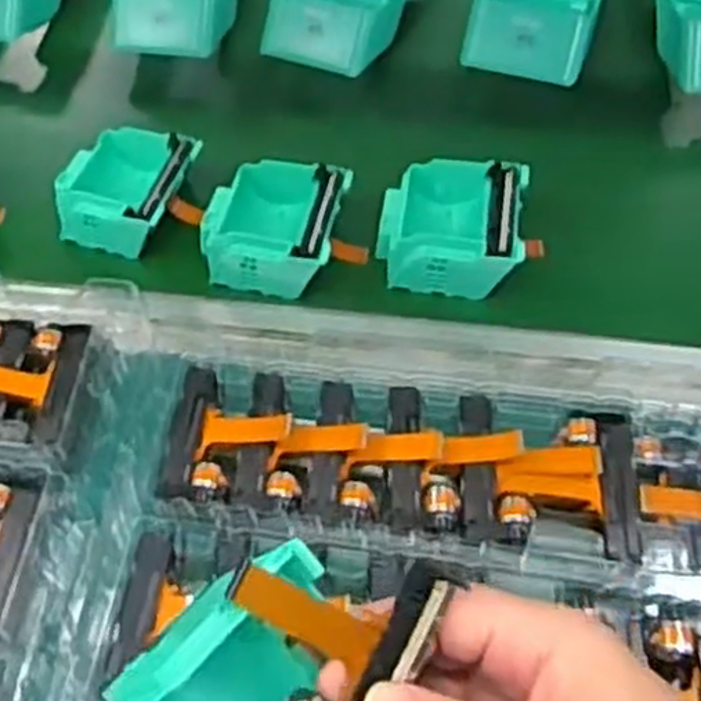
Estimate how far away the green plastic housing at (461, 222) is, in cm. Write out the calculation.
Edge pixels: (375, 247), (527, 247)
Real size ≈ 8.7 cm
Size in the image = 527 - 375 = 152 px
Focal length ≈ 920 px
Distance = focal length * real size / size in the image = 920 * 8.7 / 152 = 52.7 cm
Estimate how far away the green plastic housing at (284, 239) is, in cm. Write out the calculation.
Edge pixels: (200, 230), (334, 230)
Real size ≈ 7.8 cm
Size in the image = 334 - 200 = 134 px
Distance = focal length * real size / size in the image = 920 * 7.8 / 134 = 53.6 cm
